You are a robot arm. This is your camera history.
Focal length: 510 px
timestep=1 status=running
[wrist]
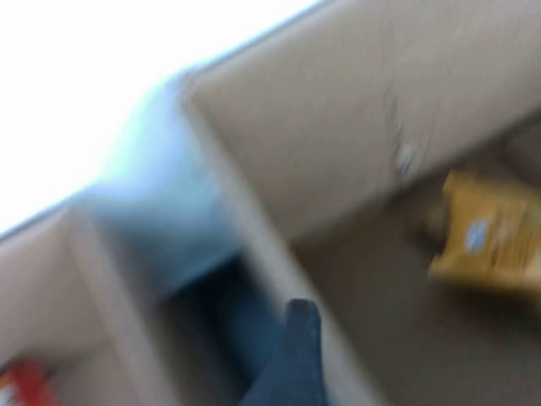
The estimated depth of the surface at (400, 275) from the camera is 32.7 cm.
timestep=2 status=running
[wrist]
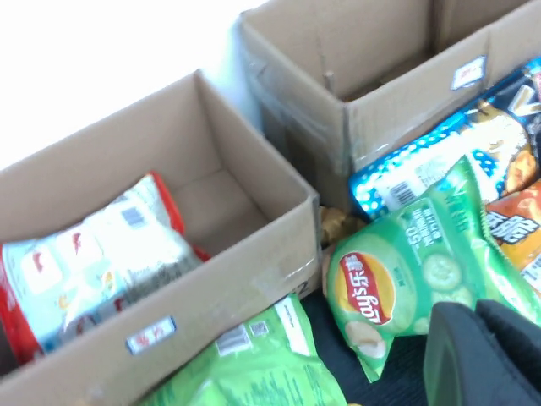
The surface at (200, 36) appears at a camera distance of 49.8 cm.
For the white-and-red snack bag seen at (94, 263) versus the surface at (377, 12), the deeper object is the surface at (377, 12).
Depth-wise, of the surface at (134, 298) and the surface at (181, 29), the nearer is the surface at (134, 298).
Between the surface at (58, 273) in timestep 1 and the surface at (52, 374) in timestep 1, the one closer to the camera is the surface at (58, 273) in timestep 1.
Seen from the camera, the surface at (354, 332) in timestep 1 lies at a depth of 31.6 cm.
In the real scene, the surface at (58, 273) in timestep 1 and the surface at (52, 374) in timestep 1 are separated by 11.4 cm, point to point.
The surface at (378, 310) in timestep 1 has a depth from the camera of 32.0 cm.
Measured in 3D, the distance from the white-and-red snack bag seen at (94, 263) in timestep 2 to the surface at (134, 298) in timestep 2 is 4.8 cm.
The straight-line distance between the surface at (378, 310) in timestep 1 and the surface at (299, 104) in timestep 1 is 16.0 cm.
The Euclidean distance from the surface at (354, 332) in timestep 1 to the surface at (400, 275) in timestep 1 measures 4.7 cm.
